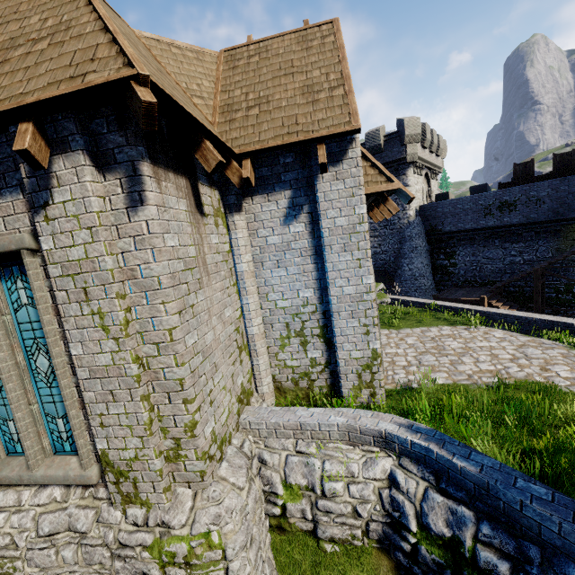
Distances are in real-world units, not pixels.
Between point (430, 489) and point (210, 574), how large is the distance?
343cm

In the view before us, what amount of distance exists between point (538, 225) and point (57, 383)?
26309 millimetres

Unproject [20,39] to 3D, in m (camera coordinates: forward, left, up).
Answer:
(4.00, 3.72, 3.45)

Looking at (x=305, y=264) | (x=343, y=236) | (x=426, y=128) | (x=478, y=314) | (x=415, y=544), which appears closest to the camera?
(x=415, y=544)

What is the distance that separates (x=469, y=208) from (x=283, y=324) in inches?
873

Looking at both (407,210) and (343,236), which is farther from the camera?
(407,210)

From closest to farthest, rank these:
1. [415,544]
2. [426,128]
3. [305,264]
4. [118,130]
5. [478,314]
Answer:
[118,130]
[415,544]
[305,264]
[478,314]
[426,128]

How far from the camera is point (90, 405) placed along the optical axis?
4.18 metres

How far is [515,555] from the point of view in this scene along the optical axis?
3.39 m

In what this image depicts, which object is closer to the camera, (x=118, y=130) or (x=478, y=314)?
(x=118, y=130)

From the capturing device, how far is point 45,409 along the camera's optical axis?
4777 mm

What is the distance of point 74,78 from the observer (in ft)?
10.8

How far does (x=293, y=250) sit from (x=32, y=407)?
5483 mm

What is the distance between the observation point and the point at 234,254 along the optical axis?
21.3 feet

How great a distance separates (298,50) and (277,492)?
371 inches

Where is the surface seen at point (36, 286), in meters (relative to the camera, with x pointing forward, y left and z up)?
(4.11, 3.59, 0.02)

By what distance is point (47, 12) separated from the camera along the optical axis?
4211mm

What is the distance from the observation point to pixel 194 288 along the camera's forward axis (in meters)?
4.66

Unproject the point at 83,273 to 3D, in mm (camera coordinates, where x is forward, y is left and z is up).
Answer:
(3820, 2716, 185)

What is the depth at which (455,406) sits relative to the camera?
562 centimetres

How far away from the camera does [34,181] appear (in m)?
3.69

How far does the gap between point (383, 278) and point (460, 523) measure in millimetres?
23649

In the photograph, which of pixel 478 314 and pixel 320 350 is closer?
pixel 320 350
